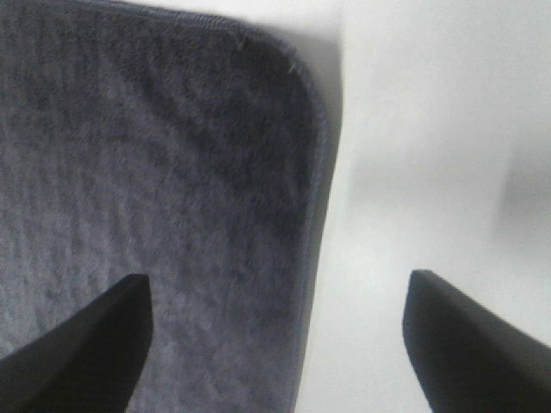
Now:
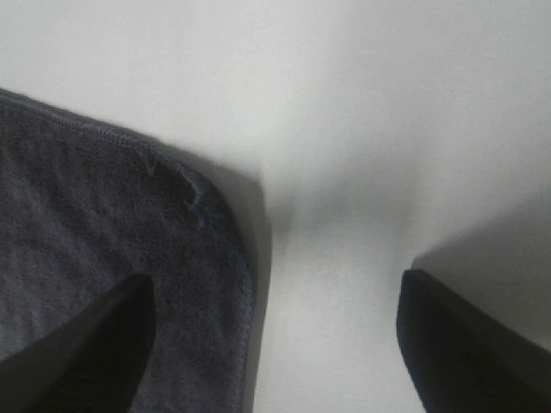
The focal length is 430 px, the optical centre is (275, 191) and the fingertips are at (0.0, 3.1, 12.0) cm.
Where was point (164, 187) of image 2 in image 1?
[251, 59]
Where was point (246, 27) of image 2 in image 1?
out of view
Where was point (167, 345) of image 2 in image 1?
[244, 212]
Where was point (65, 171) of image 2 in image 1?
[158, 63]
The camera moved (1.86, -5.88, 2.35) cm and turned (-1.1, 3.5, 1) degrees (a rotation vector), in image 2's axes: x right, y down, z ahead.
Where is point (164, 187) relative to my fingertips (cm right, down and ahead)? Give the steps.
Same point in image 1: (251, 59)
Lens distortion: small
Corrected for the turn = (251, 59) rotated by (1.1, -3.5, -1) degrees = (222, 50)
Disparity in y = 50 - 187 = -137 px
Pixels from centre = 50 - 191 = -141 px
Depth = (focal length * move down - pixels from centre * move ahead) / disparity = (430 * (-5.88) - (-141) * 2.35) / (-137) = (-2528.4 - (-331.35)) / (-137) = -2197.05 / (-137) = 16.0 cm
Right of the camera = (x - centre x) * depth / focal length = (164 - 275) * 16.0 / 430 = -4.1 cm
Down from the camera = (y - centre y) * depth / focal length = (187 - 191) * 16.0 / 430 = -0.1 cm
Offset = (right, down, depth) - fingertips = (-4.1, -0.1, 16.0) - (0.0, 3.1, 12.0) = (-4.1, -3.2, 4.0) cm
Would the fingertips close on that exact spot? no
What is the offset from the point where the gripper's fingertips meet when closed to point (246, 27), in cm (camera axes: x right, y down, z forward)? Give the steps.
Same point in image 1: out of view, so can't triangulate
Depth by eye ~ 13.4 cm
Right of the camera = (x - centre x) * depth / focal length = (246 - 275) * 13.4 / 430 = -0.9 cm
Down from the camera = (y - centre y) * depth / focal length = (27 - 191) * 13.4 / 430 = -5.1 cm
Offset = (right, down, depth) - fingertips = (-0.9, -5.1, 13.4) - (0.0, 3.1, 12.0) = (-0.9, -8.2, 1.4) cm
Would the fingertips close on that exact spot? no
